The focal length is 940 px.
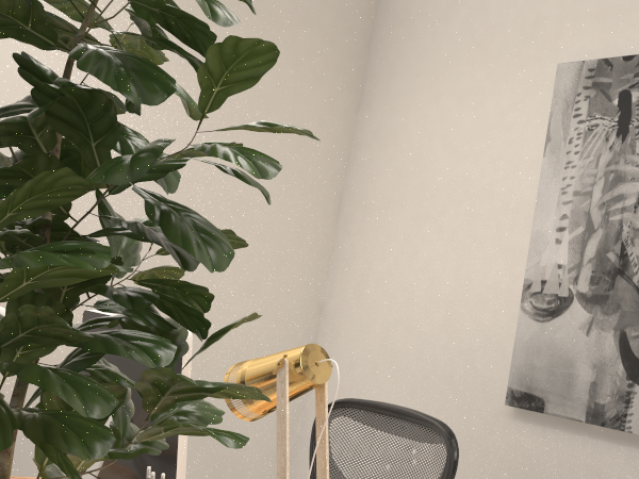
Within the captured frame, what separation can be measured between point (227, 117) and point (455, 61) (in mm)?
920

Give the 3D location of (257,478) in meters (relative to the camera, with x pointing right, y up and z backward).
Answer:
(-0.25, -0.95, -3.83)

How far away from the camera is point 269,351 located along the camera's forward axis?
12.6ft

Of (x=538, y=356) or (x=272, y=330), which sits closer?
(x=538, y=356)

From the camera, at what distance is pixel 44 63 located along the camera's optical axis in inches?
126

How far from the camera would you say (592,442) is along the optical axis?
9.46 ft

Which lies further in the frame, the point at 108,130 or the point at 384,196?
the point at 384,196

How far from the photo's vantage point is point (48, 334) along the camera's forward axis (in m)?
0.79

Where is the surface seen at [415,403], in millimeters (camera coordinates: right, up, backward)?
(355, -604, -3479)

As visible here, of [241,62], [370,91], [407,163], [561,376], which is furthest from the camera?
[370,91]

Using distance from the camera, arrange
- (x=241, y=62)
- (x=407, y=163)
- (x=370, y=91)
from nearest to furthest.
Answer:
1. (x=241, y=62)
2. (x=407, y=163)
3. (x=370, y=91)

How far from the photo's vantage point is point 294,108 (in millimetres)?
3861

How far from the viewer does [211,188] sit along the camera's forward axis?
3.63m

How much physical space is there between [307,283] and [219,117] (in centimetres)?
79

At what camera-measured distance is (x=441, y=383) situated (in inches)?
134

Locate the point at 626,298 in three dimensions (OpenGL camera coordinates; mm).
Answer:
(935, -181, -2832)

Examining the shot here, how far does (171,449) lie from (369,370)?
5.65 feet

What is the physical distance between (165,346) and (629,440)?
2259 millimetres

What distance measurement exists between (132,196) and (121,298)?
2629 millimetres

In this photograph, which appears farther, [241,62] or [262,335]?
[262,335]

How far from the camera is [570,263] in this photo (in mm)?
3017

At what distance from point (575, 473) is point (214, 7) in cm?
247

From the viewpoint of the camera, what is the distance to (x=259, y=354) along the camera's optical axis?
381 centimetres
